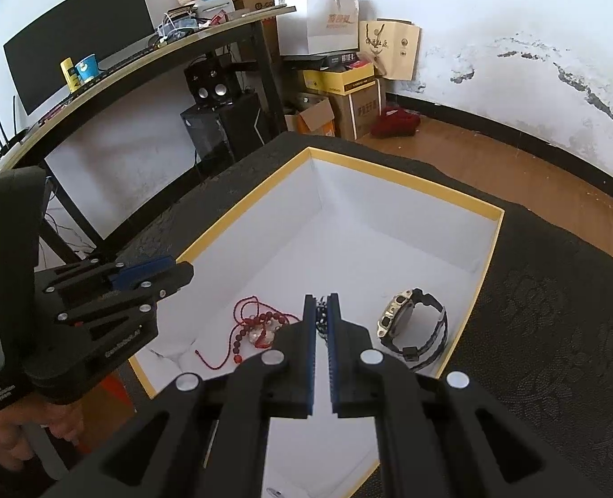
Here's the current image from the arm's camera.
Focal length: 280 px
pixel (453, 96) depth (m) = 1.19
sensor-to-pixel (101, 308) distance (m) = 0.12
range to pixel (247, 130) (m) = 1.04
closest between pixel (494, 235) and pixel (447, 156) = pixel (494, 235)
